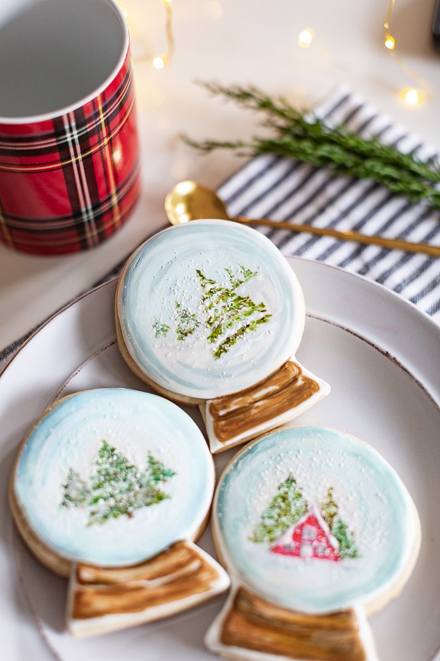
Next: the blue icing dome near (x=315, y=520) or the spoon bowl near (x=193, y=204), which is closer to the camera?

The blue icing dome.

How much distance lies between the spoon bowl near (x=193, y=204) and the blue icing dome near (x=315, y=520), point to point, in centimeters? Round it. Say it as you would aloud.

Eighteen centimetres.

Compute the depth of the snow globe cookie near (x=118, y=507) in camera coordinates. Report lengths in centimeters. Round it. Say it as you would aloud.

Thirty-eight centimetres.

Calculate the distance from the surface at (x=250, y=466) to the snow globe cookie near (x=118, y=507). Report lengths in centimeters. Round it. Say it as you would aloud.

Five centimetres.

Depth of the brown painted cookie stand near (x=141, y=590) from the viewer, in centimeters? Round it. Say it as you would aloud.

Thirty-seven centimetres.

